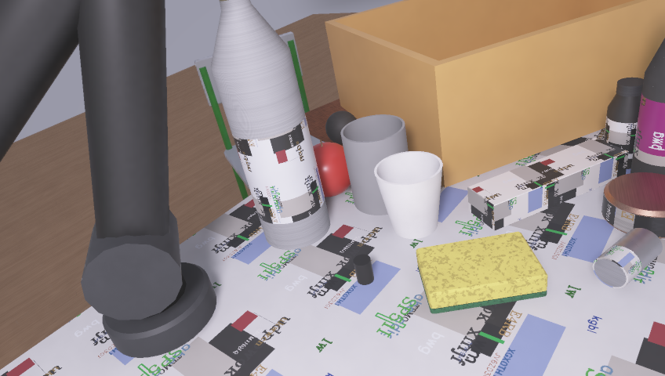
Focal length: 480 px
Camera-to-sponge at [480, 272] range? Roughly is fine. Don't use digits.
Four hundred sixty-six millimetres
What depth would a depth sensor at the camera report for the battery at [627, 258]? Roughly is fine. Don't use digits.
Four hundred forty-two millimetres
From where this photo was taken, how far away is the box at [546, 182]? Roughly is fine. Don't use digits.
Five hundred fifty-eight millimetres
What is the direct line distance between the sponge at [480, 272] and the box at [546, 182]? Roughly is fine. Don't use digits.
One hundred sixty-five millimetres
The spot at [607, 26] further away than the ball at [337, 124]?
No
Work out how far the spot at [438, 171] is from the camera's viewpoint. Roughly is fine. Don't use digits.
Five hundred thirty-five millimetres
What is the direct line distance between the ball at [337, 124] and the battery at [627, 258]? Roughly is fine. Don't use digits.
Four hundred seventy-one millimetres
